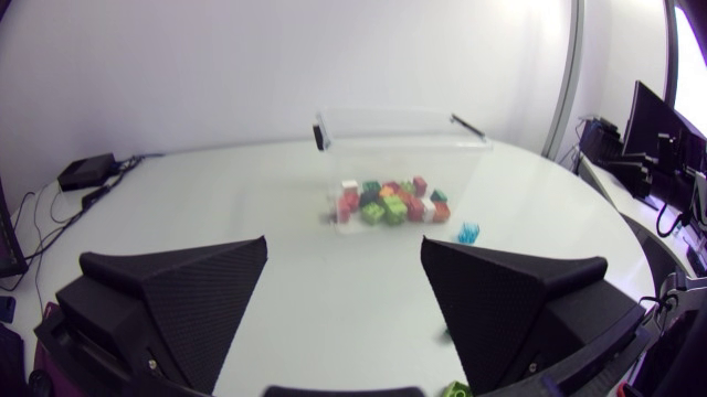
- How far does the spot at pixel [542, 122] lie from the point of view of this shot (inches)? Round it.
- approx. 40 inches
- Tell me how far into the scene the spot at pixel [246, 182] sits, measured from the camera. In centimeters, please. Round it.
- approx. 55 centimeters
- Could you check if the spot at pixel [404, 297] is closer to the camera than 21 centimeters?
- nope
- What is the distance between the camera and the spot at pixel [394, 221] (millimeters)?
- approx. 435 millimeters
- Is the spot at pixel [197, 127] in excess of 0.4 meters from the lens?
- yep
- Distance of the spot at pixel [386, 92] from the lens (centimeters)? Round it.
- approx. 75 centimeters
